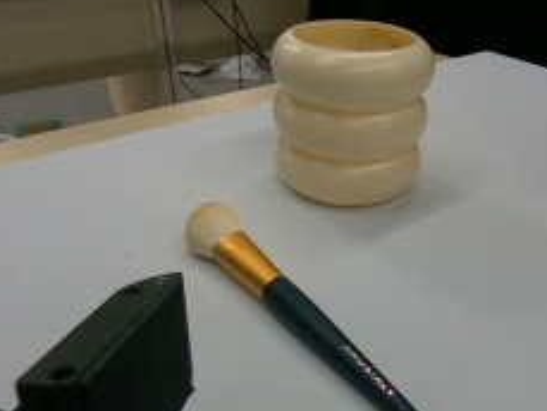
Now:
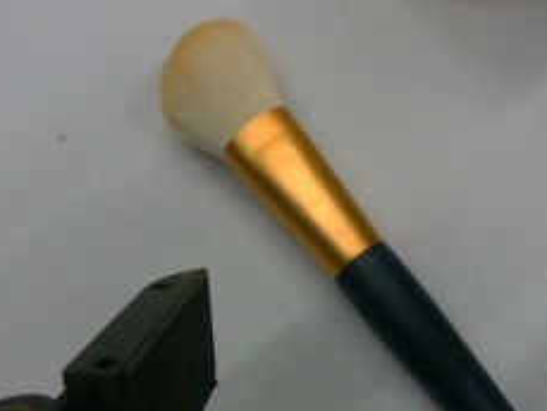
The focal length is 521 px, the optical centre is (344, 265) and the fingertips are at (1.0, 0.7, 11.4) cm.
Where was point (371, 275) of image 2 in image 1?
[283, 292]
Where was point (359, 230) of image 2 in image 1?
[274, 272]
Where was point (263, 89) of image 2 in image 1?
[233, 224]
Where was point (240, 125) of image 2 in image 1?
[220, 235]
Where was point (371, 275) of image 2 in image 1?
[283, 293]
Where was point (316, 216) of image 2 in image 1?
[253, 268]
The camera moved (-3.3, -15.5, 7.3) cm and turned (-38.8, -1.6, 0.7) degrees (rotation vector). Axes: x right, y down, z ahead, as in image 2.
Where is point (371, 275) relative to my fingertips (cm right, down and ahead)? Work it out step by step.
Same point in image 1: (283, 292)
Lens distortion: small
With the camera's turn undone = (283, 292) rotated by (38.8, 1.6, -0.7) degrees = (284, -110)
Parallax in y = -110 - 275 = -385 px
Pixels from centre = -110 - 265 = -375 px
Depth = (focal length · move down - pixels from centre · move ahead) / parallax = (521 · (-15.5) - (-375) · 7.3) / (-385) = (-8075.5 - (-2737.5)) / (-385) = -5338 / (-385) = 13.9 cm
Right of the camera = (x - centre x) · depth / focal length = (371 - 344) · 13.9 / 521 = 0.7 cm
Down from the camera = (y - centre y) · depth / focal length = (275 - 265) · 13.9 / 521 = 0.3 cm
From the fingertips = (right, down, depth) - fingertips = (0.7, 0.3, 13.9) - (1.0, 0.7, 11.4) = (-0.3, -0.4, 2.5) cm
Would the fingertips close on that exact spot? no
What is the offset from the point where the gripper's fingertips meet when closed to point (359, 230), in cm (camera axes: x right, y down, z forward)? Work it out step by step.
Same point in image 1: (274, 272)
Lens distortion: small
With the camera's turn undone = (274, 272) rotated by (38.8, 1.6, -0.7) degrees = (270, -140)
Parallax in y = -140 - 230 = -370 px
Pixels from centre = -140 - 265 = -405 px
Depth = (focal length · move down - pixels from centre · move ahead) / parallax = (521 · (-15.5) - (-405) · 7.3) / (-370) = (-8075.5 - (-2956.5)) / (-370) = -5119 / (-370) = 13.8 cm
Right of the camera = (x - centre x) · depth / focal length = (359 - 344) · 13.8 / 521 = 0.4 cm
Down from the camera = (y - centre y) · depth / focal length = (230 - 265) · 13.8 / 521 = -0.9 cm
From the fingertips = (right, down, depth) - fingertips = (0.4, -0.9, 13.8) - (1.0, 0.7, 11.4) = (-0.6, -1.6, 2.4) cm
Would the fingertips close on that exact spot? no
